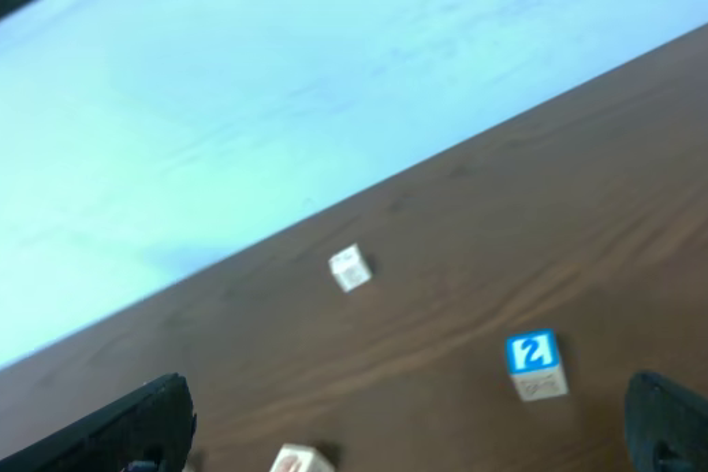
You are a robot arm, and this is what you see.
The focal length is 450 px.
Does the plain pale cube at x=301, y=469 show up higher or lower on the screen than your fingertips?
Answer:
lower
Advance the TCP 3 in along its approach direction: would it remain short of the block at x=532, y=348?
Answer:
yes
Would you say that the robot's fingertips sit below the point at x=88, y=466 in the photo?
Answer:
no
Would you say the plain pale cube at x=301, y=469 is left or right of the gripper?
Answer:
left
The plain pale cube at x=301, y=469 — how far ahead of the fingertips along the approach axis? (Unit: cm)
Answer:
12.5 cm
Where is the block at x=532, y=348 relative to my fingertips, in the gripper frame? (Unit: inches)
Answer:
right 3.2 in, down 4.1 in and forward 6.2 in
